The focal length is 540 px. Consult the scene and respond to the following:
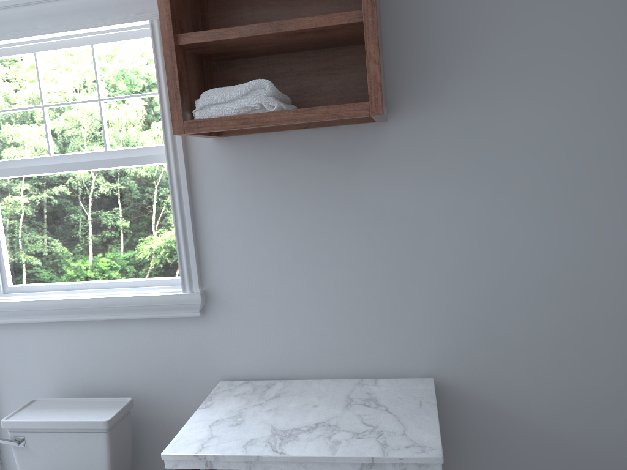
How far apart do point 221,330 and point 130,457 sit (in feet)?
2.05

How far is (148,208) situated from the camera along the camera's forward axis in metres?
13.8

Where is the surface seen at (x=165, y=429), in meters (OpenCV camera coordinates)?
(-0.61, 0.80, 2.24)

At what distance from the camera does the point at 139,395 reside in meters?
2.24

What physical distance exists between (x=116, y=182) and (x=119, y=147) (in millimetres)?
917

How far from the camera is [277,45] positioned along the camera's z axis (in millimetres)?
1773

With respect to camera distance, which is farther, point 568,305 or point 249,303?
point 249,303

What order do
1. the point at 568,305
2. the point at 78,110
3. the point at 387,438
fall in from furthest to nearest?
the point at 78,110, the point at 568,305, the point at 387,438

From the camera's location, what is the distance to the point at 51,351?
228 centimetres

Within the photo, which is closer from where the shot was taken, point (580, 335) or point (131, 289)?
point (580, 335)

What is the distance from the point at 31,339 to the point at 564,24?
2.35 meters

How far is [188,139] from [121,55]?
13562 mm

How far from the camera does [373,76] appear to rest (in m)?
1.55

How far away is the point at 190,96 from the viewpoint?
1.73 metres

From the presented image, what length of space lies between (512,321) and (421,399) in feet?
1.43

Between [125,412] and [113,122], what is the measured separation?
43.0 feet

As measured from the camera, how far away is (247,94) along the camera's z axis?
5.45ft

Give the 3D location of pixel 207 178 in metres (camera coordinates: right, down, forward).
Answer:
(-0.40, -0.21, 2.05)

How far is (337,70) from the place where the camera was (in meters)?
1.90

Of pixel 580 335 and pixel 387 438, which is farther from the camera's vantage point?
pixel 580 335

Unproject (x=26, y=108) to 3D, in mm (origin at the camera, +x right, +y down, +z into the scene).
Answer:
(-1167, -517, 2209)

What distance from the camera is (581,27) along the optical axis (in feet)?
5.79

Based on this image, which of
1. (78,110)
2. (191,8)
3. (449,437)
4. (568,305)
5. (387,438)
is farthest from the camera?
(78,110)
